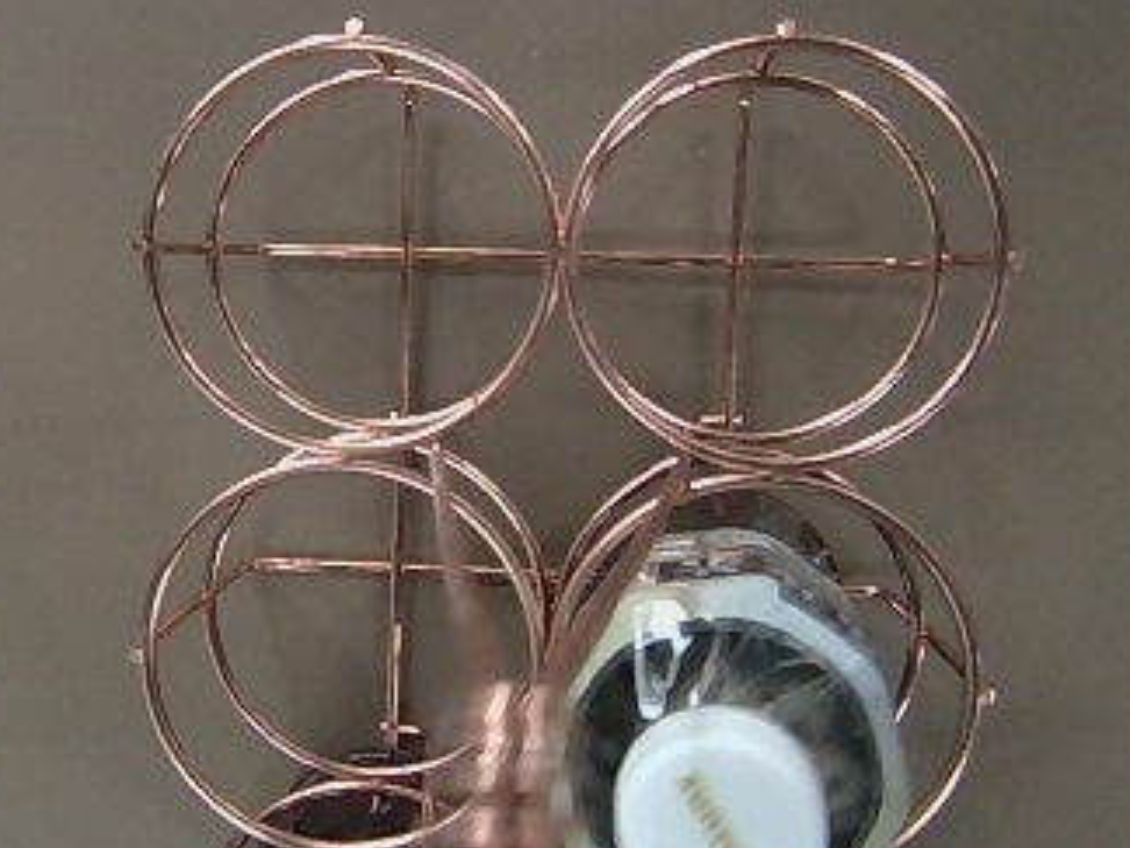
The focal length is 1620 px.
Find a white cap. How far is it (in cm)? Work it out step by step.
Pixel: (716, 793)
Endpoints: (615, 820), (828, 820)
Size in pixels = 828 − 615 = 213 px
True size ≈ 3.3 cm
Depth = focal length × true size ÷ size in pixels = 1620 × 3.3 ÷ 213 = 25.1 cm
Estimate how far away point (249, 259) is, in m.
0.454
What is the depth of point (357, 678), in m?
0.457
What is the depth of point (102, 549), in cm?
46.4
